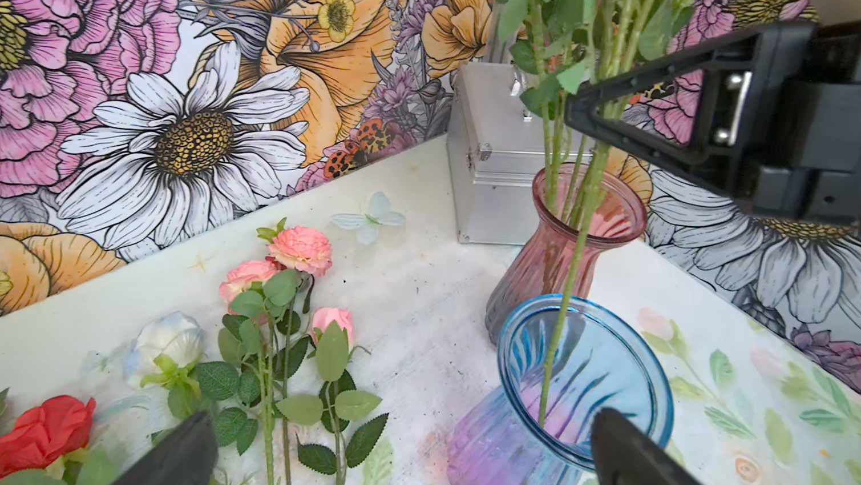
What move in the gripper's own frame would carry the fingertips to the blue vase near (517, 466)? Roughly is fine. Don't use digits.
Right: eight centimetres, down: eighteen centimetres, forward: ten centimetres.
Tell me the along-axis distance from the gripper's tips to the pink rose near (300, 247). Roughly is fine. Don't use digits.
Thirty-three centimetres.
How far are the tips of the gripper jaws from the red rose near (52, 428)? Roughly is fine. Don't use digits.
Forty-three centimetres.
